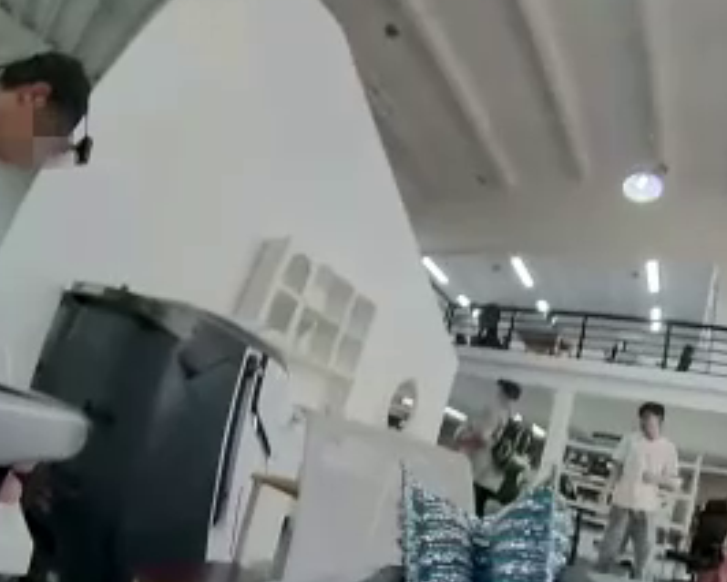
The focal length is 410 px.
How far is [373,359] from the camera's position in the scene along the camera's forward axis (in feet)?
11.60

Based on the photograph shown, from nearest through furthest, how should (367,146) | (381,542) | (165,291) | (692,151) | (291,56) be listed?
1. (381,542)
2. (165,291)
3. (291,56)
4. (367,146)
5. (692,151)

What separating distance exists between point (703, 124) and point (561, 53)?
2202mm

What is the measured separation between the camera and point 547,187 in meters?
6.93

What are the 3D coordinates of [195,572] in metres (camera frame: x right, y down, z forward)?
(-0.461, 0.664, 0.895)

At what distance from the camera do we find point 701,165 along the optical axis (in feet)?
15.69

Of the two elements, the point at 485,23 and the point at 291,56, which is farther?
the point at 485,23

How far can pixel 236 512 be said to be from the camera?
119.7 centimetres

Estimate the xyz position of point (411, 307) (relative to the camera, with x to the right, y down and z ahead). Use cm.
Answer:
(45.3, 15.3, 400.4)

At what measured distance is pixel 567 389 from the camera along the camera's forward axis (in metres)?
5.23

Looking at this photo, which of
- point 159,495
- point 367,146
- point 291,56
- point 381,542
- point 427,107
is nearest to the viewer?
point 381,542

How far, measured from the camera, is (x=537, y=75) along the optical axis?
5.48m

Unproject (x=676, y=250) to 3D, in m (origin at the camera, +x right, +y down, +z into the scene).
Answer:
(4.656, -0.831, 5.130)

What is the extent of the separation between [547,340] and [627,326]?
128.8cm

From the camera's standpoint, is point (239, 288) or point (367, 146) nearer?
point (239, 288)

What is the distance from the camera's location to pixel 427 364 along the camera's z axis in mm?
4251

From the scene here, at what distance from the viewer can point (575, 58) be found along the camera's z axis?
497.2 centimetres

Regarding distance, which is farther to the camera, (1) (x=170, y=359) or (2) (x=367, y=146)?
(2) (x=367, y=146)

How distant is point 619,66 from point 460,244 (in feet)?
13.54

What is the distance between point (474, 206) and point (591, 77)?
10.775ft

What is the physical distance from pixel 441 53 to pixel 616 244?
398.6cm

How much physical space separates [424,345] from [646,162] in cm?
487.2

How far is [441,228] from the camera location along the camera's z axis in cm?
818.7
